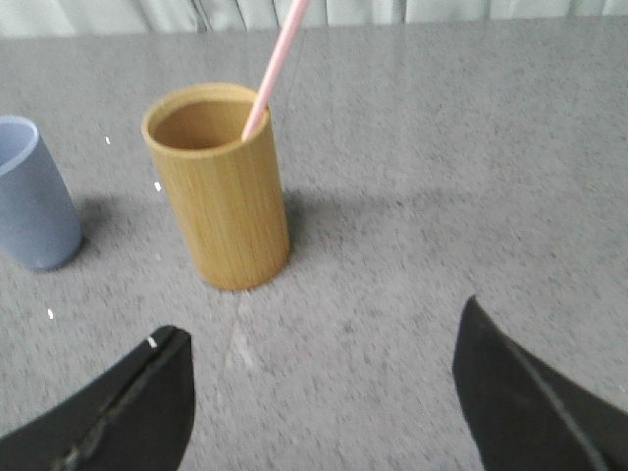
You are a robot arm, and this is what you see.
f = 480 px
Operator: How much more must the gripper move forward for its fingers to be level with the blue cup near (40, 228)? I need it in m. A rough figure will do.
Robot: 0.25 m in the pointing direction.
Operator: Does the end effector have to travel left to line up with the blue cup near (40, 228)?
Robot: Yes.
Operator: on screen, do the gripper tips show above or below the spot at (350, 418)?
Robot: The gripper tips appear above the spot at (350, 418) in the 2D image.
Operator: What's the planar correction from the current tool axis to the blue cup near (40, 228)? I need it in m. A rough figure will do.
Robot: Move 0.21 m to the left and 0.06 m down.
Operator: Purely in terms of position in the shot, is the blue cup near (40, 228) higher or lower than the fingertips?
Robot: The blue cup near (40, 228) is higher in the shot.
